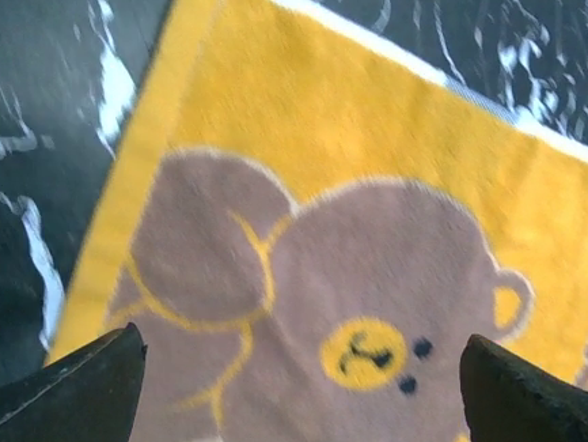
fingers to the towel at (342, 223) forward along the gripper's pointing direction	9 cm
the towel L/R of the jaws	right
